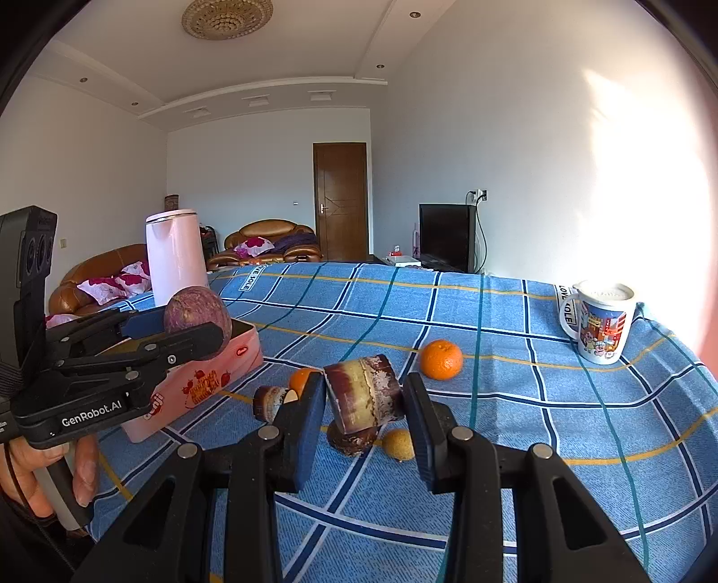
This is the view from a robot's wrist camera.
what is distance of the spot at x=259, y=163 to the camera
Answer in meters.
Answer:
Roughly 3.737 meters.
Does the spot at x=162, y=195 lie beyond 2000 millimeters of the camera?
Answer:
yes
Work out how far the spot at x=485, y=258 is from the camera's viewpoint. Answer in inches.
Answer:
It's roughly 64.8 inches from the lens.
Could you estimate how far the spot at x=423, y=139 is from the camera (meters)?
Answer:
The camera is 2.233 meters from the spot at x=423, y=139.
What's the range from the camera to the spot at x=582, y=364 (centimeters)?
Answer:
The camera is 27.6 centimeters from the spot at x=582, y=364.
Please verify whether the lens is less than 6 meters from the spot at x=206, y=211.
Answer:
yes
